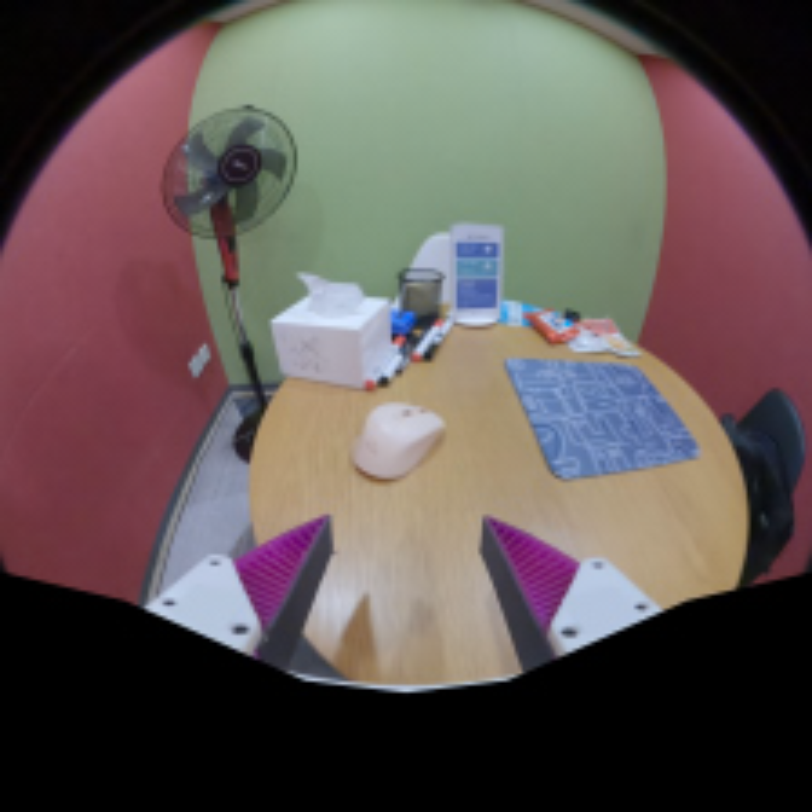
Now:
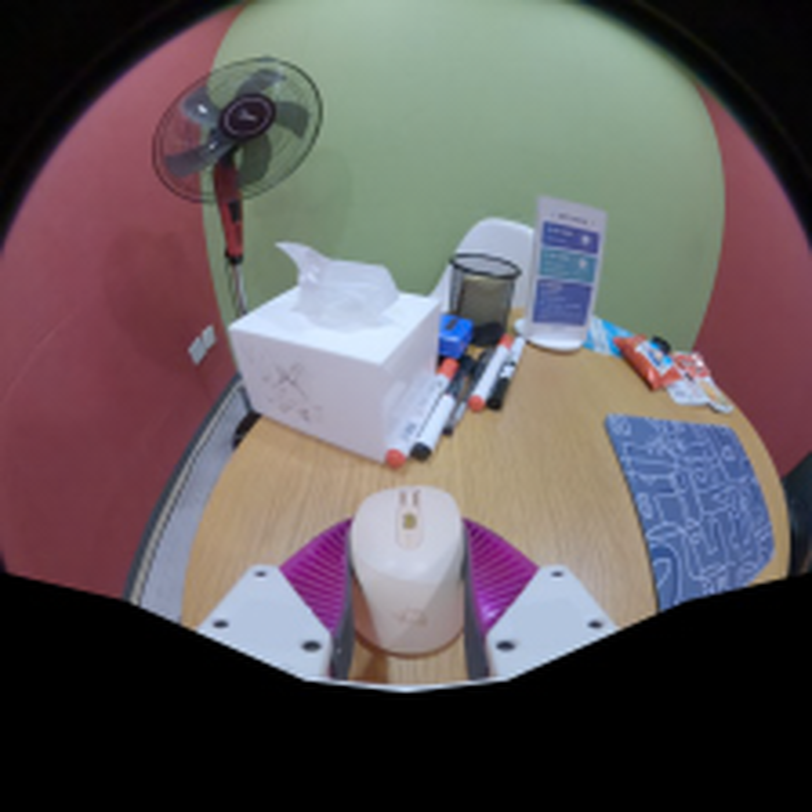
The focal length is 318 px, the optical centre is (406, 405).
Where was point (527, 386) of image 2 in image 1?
[452, 348]
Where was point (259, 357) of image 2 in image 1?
[289, 336]
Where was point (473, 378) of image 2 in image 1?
[414, 344]
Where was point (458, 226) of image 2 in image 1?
[412, 243]
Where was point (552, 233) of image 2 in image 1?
[463, 249]
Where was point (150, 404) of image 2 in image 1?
[160, 413]
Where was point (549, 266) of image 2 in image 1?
[463, 270]
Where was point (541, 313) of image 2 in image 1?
[463, 302]
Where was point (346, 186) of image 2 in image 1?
[318, 216]
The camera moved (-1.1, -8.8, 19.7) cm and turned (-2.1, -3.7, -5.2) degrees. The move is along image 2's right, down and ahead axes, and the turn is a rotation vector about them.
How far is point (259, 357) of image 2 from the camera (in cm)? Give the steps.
In image 1: (289, 336)
Lens distortion: too large to triangulate
Estimated depth ≈ 23.1 cm
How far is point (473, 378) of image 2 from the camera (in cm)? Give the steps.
In image 1: (414, 344)
Lens distortion: small
Without the rotation = (414, 344) rotated by (2.1, 3.7, 5.2) degrees = (441, 333)
Parallax in y = 333 - 378 = -45 px
Pixels from centre = 333 - 405 = -72 px
Depth = (focal length * move down - pixels from centre * move ahead) / parallax = (318 * (-8.8) - (-72) * 19.7) / (-45) = (-2798.4 - (-1418.4)) / (-45) = -1380 / (-45) = 30.7 cm
